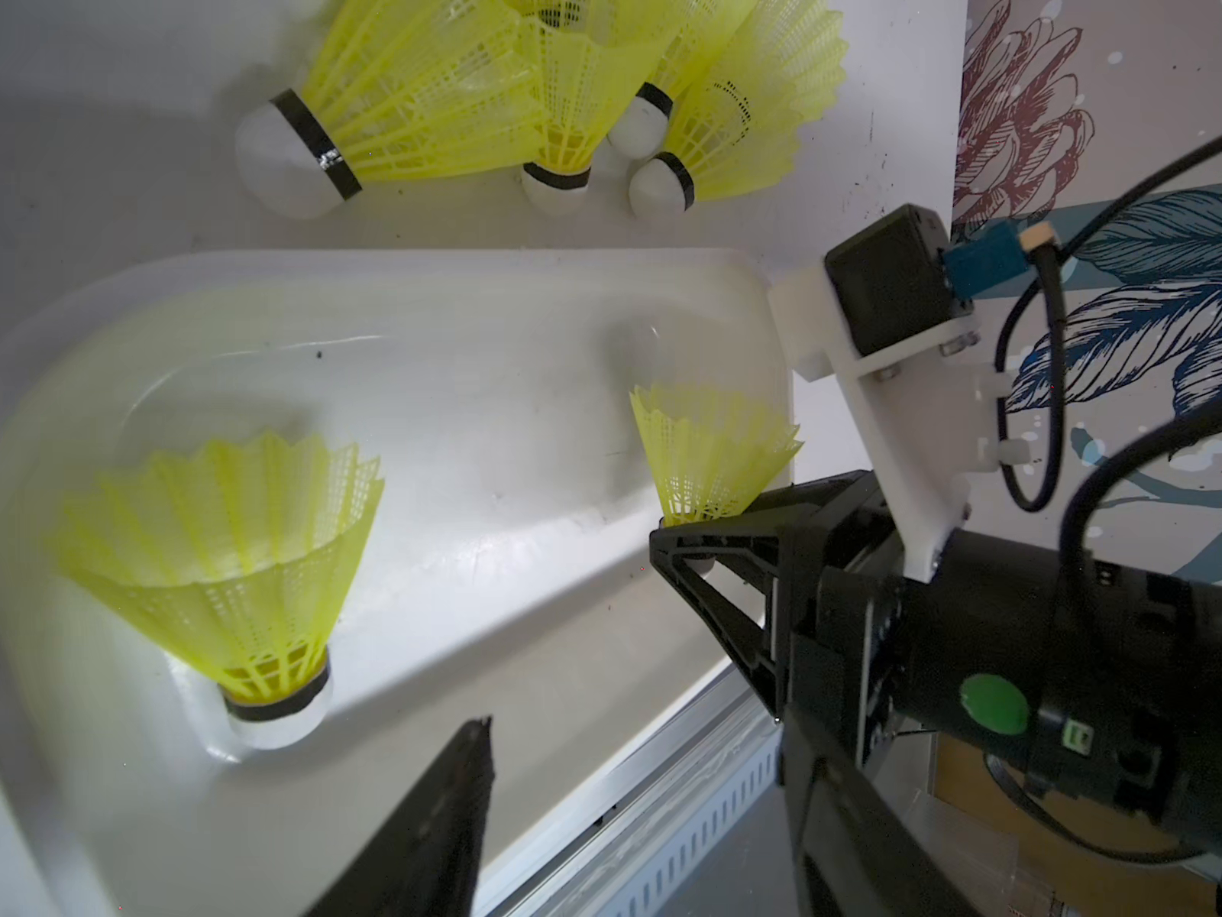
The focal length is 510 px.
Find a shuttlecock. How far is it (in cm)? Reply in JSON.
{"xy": [414, 100], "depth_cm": 13.2}
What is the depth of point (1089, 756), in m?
0.118
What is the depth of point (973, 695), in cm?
13.2
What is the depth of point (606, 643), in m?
0.230
